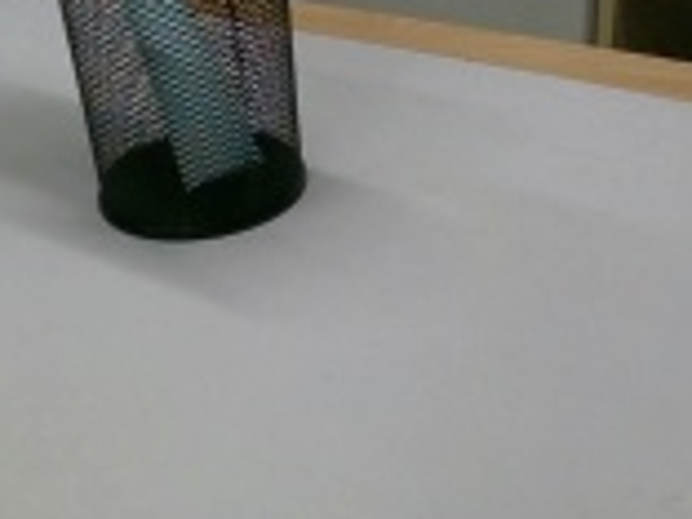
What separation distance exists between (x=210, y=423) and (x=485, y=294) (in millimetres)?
99

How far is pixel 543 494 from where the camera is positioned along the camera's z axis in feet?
0.770

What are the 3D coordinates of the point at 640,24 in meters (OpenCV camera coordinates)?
(0.486, -0.388, 1.637)

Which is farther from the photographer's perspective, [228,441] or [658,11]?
[658,11]

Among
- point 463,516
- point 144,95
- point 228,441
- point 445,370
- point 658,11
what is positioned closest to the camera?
point 463,516

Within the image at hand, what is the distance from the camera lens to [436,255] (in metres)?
0.330

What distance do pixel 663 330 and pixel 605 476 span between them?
66mm

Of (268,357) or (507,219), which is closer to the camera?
(268,357)

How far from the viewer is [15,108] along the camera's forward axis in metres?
0.471

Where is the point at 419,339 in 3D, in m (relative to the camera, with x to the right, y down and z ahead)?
(0.021, 0.024, 0.291)

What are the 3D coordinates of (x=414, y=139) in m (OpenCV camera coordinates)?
(0.028, -0.050, 0.408)

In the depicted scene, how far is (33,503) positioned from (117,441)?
28 millimetres

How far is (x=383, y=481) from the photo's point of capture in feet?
0.791

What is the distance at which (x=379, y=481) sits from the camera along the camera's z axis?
24.1cm

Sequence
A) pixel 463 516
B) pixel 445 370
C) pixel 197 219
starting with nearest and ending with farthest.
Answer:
pixel 463 516 < pixel 445 370 < pixel 197 219

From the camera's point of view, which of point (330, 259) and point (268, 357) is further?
point (330, 259)

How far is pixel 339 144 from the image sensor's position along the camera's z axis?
0.410m

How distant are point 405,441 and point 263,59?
0.149 metres

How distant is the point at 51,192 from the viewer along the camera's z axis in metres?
0.390

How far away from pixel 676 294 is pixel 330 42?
0.892ft

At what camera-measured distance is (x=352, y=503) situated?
23.6cm

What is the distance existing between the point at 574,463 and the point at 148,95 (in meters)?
0.180

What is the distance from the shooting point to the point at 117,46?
0.312 meters
